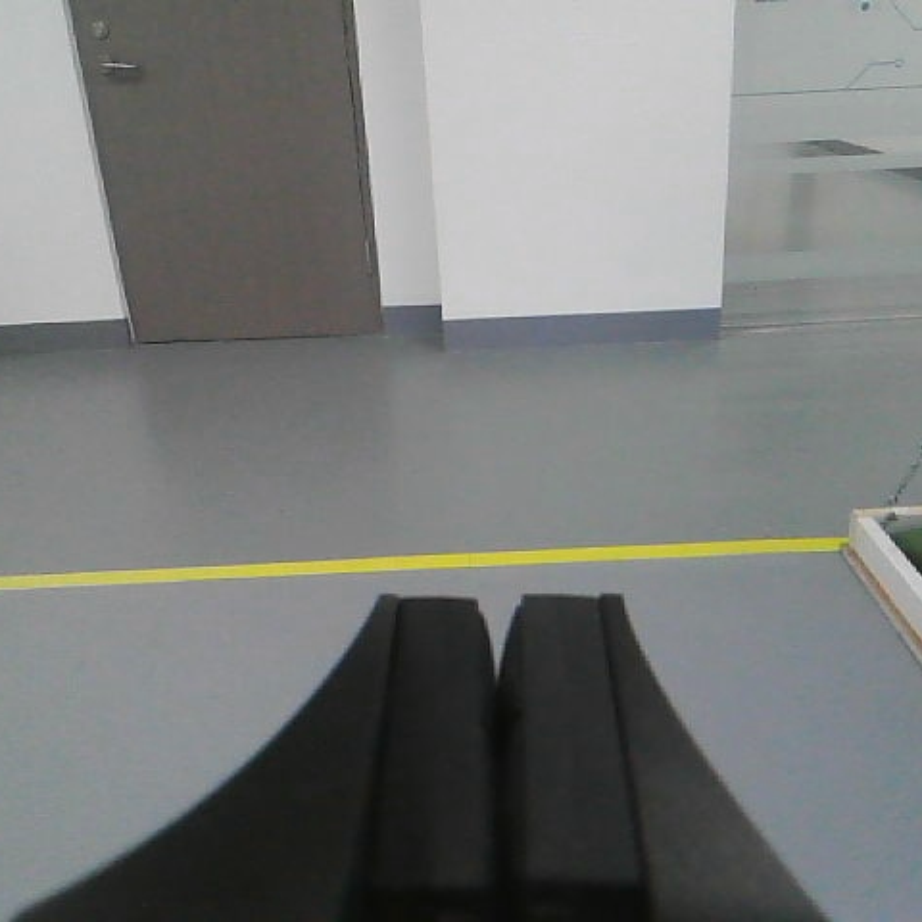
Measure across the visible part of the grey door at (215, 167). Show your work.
Real span ≈ 91.7 cm
Endpoints: (101, 177), (367, 154)
Apparent span = √((367 − 101)² + (177 − 154)²) = 267 px
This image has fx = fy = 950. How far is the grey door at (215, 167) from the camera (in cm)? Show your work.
Distance from the camera = focal length × real span ÷ apparent span = 950 × 91.7 ÷ 267 = 326.3 cm
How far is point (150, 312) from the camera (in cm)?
347.6
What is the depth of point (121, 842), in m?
1.276
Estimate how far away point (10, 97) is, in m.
3.194
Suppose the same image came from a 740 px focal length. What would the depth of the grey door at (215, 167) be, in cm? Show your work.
Distance from the camera = focal length × real span ÷ apparent span = 740 × 91.7 ÷ 267 = 254.1 cm
